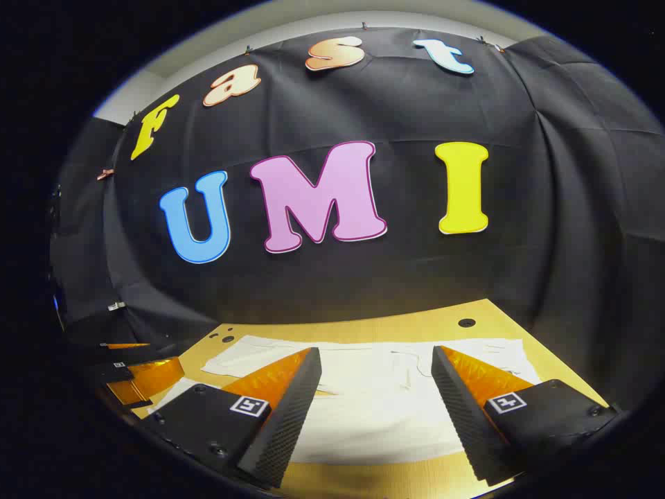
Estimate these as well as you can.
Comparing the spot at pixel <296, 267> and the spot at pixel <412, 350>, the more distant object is the spot at pixel <296, 267>.
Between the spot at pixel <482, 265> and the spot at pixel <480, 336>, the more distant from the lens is the spot at pixel <482, 265>.
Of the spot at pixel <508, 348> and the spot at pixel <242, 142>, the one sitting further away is the spot at pixel <242, 142>.
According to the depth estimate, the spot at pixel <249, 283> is 0.768 m from the camera.
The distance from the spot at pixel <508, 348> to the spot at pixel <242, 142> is 0.983 m.
